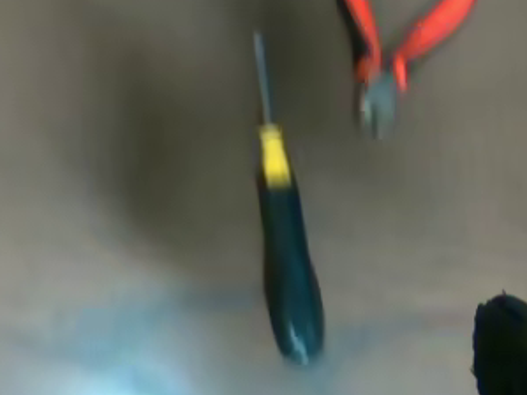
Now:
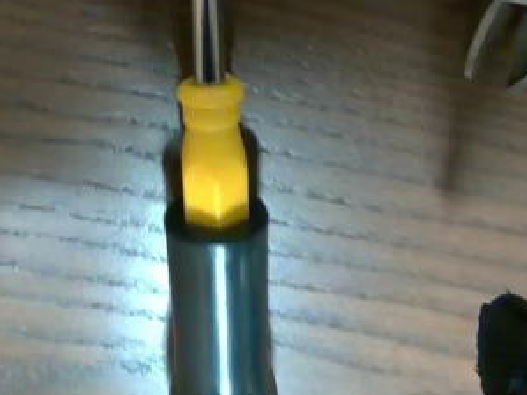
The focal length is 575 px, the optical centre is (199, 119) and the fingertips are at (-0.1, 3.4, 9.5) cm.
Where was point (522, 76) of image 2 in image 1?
[377, 135]
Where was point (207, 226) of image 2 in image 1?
[276, 187]
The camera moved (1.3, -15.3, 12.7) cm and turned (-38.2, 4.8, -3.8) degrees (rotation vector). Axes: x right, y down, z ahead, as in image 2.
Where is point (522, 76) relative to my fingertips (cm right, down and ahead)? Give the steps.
Match in image 1: (377, 135)
Lens distortion: small
Without the rotation = (377, 135) rotated by (38.2, -4.8, 3.8) degrees = (372, -288)
Shift in y = -288 − 76 = -364 px
Pixels from centre = -288 − 119 = -407 px
Depth = (focal length × move down − pixels from centre × move ahead) ÷ shift = (575 × (-15.3) − (-407) × 12.7) ÷ (-364) = (-8797.5 − (-5168.9)) ÷ (-364) = -3628.6 ÷ (-364) = 10.0 cm
Right of the camera = (x − centre x) × depth ÷ focal length = (522 − 199) × 10.0 ÷ 575 = 5.6 cm
Down from the camera = (y − centre y) × depth ÷ focal length = (76 − 119) × 10.0 ÷ 575 = -0.7 cm
Offset = (right, down, depth) − fingertips = (5.6, -0.7, 10.0) − (-0.1, 3.4, 9.5) = (5.7, -4.1, 0.5) cm
Would the fingertips close on that exact spot? no
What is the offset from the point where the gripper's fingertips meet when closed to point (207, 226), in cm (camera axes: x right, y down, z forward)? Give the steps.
Match in image 1: (276, 187)
Lens distortion: small
Without the rotation = (276, 187) rotated by (38.2, -4.8, 3.8) degrees = (243, -227)
Shift in y = -227 − 226 = -453 px
Pixels from centre = -227 − 119 = -346 px
Depth = (focal length × move down − pixels from centre × move ahead) ÷ shift = (575 × (-15.3) − (-346) × 12.7) ÷ (-453) = (-8797.5 − (-4394.2)) ÷ (-453) = -4403.3 ÷ (-453) = 9.7 cm
Right of the camera = (x − centre x) × depth ÷ focal length = (207 − 199) × 9.7 ÷ 575 = 0.1 cm
Down from the camera = (y − centre y) × depth ÷ focal length = (226 − 119) × 9.7 ÷ 575 = 1.8 cm
Offset = (right, down, depth) − fingertips = (0.1, 1.8, 9.7) − (-0.1, 3.4, 9.5) = (0.2, -1.6, 0.2) cm
Would the fingertips close on that exact spot? maybe
